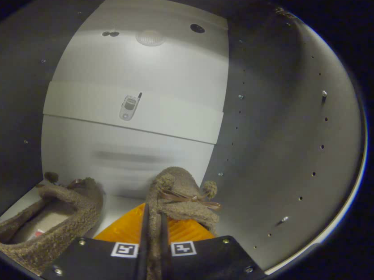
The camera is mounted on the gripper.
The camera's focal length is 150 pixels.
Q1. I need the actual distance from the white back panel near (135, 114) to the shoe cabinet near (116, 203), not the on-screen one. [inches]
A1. Approximately 7.6 in

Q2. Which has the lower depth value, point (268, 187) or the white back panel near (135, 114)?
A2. Point (268, 187)

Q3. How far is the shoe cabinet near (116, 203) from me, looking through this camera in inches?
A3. Approximately 8.8 in

